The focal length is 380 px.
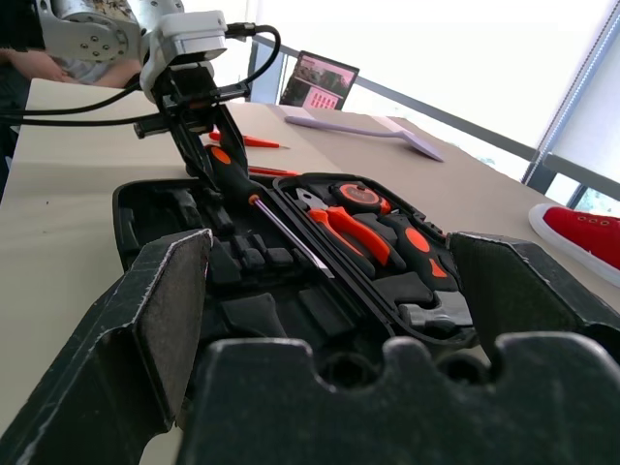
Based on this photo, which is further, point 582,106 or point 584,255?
point 582,106

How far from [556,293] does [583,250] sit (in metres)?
0.523

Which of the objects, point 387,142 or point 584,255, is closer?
point 584,255

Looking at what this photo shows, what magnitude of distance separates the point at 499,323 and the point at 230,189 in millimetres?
303

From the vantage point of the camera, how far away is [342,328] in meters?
0.254

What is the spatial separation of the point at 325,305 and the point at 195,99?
20.0 cm

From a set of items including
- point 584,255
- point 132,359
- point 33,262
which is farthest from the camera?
point 584,255

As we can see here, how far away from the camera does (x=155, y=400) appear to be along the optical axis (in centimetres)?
6.5

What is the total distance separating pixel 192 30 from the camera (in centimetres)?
28.6

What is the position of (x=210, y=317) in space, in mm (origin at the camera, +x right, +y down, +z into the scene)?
(-61, 56, 242)

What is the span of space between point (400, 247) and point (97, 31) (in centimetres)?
32.6

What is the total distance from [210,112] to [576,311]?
339 mm

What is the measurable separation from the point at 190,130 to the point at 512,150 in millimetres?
810

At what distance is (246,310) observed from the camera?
243 mm

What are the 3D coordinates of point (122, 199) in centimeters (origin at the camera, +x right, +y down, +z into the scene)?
(-14.7, -2.4, 30.6)

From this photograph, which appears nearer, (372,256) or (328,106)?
(372,256)

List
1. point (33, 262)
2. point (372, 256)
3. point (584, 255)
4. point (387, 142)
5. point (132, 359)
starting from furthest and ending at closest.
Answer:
point (387, 142)
point (584, 255)
point (372, 256)
point (33, 262)
point (132, 359)

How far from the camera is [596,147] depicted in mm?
793

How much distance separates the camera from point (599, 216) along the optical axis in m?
0.503

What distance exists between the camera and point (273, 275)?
0.944 ft

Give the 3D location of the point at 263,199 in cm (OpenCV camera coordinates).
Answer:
(-4.0, -2.8, 36.5)

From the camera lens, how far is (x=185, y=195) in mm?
340

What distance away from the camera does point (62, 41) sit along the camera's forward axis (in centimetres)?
32.5
